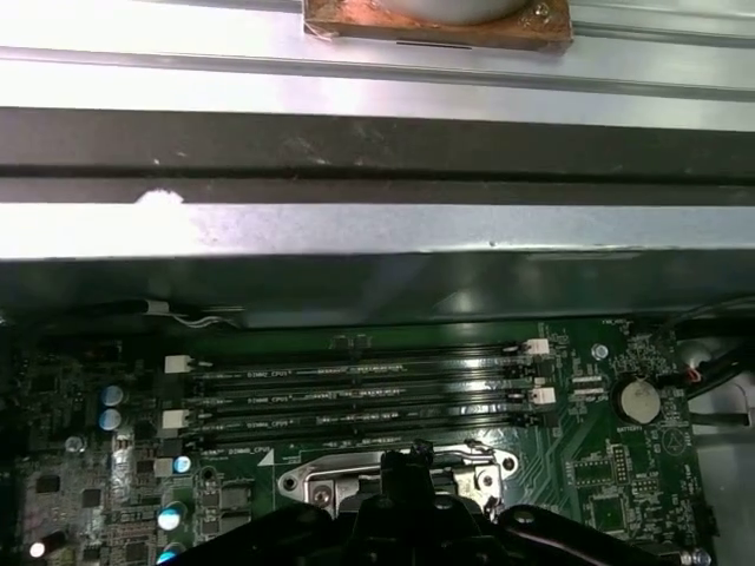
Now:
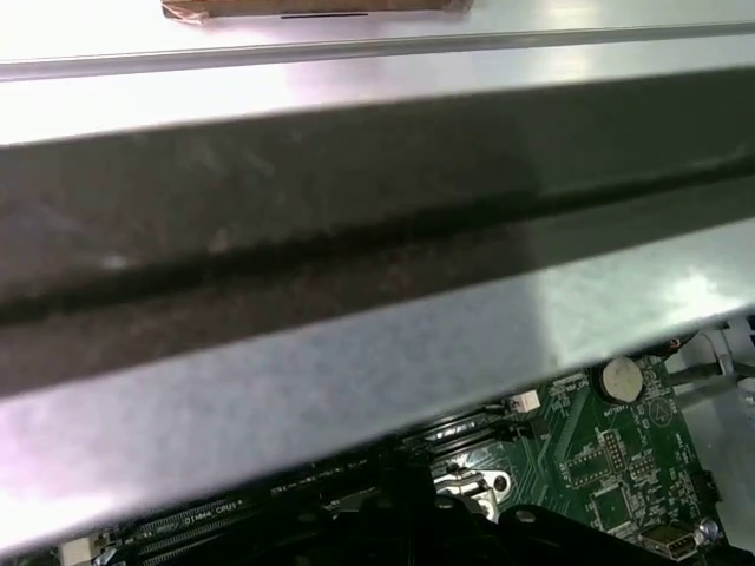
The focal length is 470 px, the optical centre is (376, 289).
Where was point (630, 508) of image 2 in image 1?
[626, 519]
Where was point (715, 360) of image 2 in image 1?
[745, 411]
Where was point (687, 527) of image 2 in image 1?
[678, 549]
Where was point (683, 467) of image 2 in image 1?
[687, 497]
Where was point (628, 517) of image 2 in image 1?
[622, 526]
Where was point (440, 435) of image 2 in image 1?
[463, 410]
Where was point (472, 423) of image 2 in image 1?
[493, 407]
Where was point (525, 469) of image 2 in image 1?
[533, 458]
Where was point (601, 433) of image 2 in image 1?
[611, 445]
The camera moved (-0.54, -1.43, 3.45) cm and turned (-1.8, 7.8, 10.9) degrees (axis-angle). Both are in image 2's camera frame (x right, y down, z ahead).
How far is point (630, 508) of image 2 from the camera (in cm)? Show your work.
Same point in image 1: (626, 519)
Lens distortion: small
Without the rotation = (626, 519) rotated by (1.8, -7.8, -10.9) degrees = (580, 446)
Shift in y = 446 − 508 = -62 px
Pixels from centre = 446 − 289 = 157 px
Depth = (focal length × move down − pixels from centre × move ahead) ÷ shift = (470 × (-1.43) − 157 × 3.45) ÷ (-62) = (-672.1 − 541.65) ÷ (-62) = -1213.75 ÷ (-62) = 19.6 cm
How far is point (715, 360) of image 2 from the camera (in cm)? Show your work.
Same point in image 1: (745, 411)
Lens distortion: small
Without the rotation = (745, 411) rotated by (1.8, -7.8, -10.9) degrees = (663, 326)
Shift in x = 663 − 715 = -52 px
Pixels from centre = 663 − 376 = 287 px
Depth = (focal length × move right − pixels from centre × move ahead) ÷ shift = (470 × (-0.54) − 287 × 3.45) ÷ (-52) = (-253.8 − 990.15) ÷ (-52) = -1243.95 ÷ (-52) = 23.9 cm
